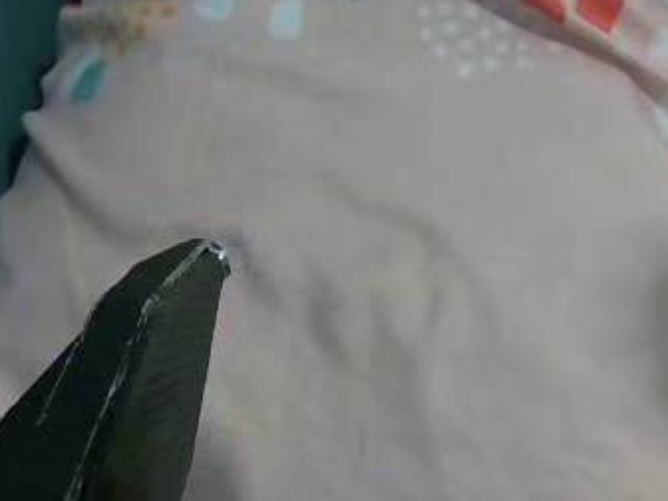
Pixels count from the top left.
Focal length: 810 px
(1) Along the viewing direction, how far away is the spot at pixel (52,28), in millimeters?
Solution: approx. 515 mm
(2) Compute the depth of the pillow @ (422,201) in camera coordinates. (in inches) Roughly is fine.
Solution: approx. 12 in
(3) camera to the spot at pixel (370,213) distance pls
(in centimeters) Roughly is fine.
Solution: approx. 31 cm
